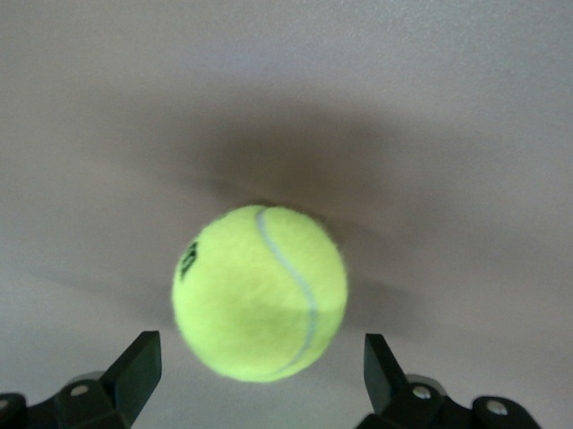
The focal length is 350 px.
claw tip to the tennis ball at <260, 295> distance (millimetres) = 57
